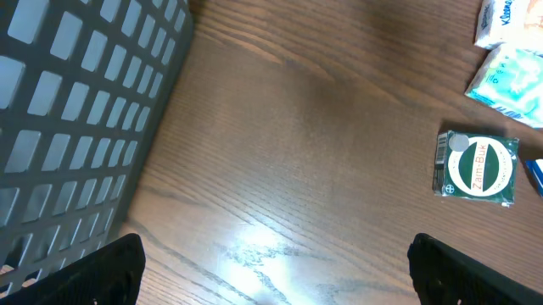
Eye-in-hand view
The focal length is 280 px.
how far should the hand go to the side and up or down to be in front of the teal packet located at 506,85
(A) 21.6cm left and 1.7cm up (B) 21.6cm right and 1.7cm up
B
Is the green Zam-Buk box located at 476,157 leftward or rightward of the gripper?
(A) right (B) left
A
What's the remaining forward stroke to the teal packet located at 506,85?
(A) 8.3cm (B) 18.4cm (C) 5.6cm (D) 12.4cm
B
